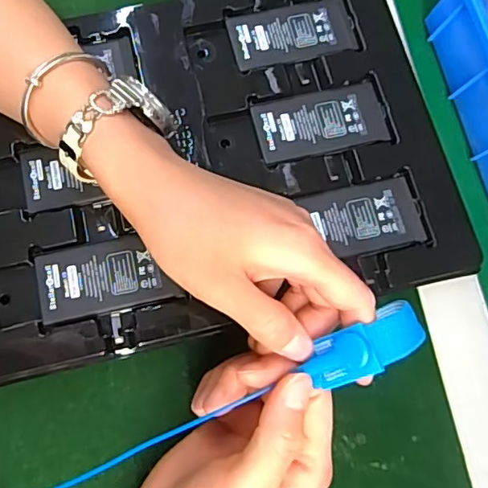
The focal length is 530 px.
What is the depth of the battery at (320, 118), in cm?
35.4
